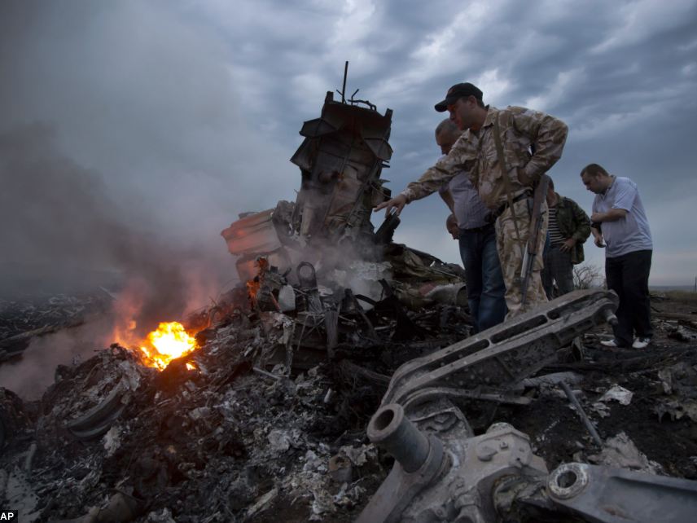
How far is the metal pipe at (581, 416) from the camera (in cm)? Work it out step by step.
Opposite edges: (562, 381), (600, 447)
True size ≈ 43.7 cm
Apparent size = √((600 − 562)² + (447 − 381)²) = 76 px
Focal length ≈ 390 px
Distance = focal length × true size / apparent size = 390 × 43.7 / 76 = 224.2 cm
